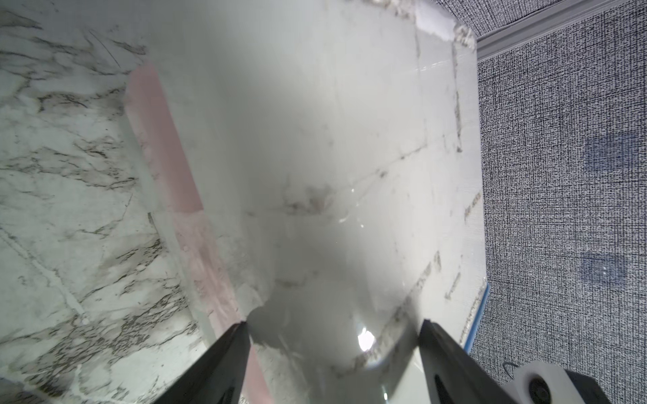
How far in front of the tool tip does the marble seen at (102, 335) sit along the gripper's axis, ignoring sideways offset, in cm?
About 5.7 cm.
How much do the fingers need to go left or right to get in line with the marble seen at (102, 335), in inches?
That's 7.4 in left.
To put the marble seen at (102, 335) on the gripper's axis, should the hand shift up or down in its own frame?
Shift down.
